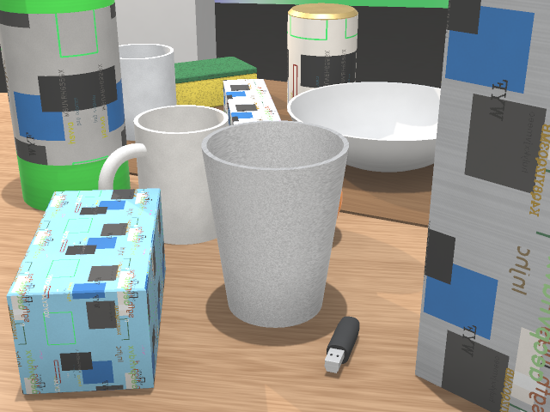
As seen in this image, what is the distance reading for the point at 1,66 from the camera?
3.575 m

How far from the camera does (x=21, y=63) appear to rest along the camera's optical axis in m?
0.563

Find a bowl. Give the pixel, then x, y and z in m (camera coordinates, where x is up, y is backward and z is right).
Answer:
[376, 121], at (0.085, -0.769, 0.102)

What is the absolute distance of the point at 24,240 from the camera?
0.563m

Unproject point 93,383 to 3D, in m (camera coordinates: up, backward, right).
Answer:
(-0.092, -0.400, -0.095)

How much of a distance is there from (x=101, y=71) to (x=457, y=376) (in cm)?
34.7

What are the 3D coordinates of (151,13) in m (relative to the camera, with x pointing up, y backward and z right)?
(0.496, -1.976, -0.317)

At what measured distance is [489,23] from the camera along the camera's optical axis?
324mm

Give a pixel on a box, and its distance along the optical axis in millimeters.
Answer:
[91, 293], 379 millimeters

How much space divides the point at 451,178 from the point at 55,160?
0.340 metres

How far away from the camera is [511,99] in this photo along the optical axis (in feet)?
1.075

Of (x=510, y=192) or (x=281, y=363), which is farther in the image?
(x=281, y=363)

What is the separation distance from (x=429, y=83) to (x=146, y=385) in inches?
120.04

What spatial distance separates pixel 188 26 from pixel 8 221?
146.4 centimetres

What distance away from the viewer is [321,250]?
0.444 metres

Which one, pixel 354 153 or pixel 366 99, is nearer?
pixel 354 153

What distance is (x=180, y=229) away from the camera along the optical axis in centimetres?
55.2

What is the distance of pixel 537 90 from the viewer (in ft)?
1.045
